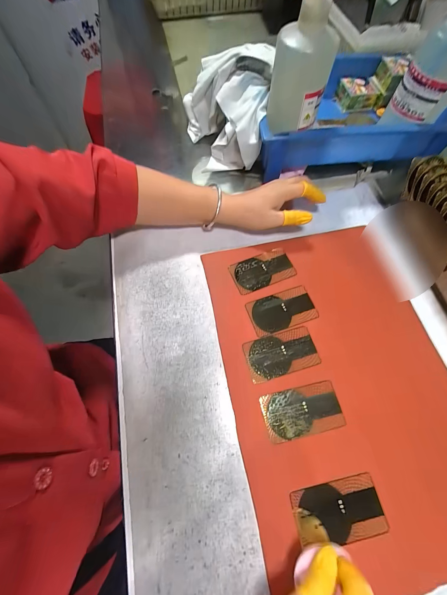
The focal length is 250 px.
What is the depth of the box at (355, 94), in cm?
43.7
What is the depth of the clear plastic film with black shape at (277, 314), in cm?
32.0
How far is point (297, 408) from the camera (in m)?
0.270
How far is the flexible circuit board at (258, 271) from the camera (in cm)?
34.2
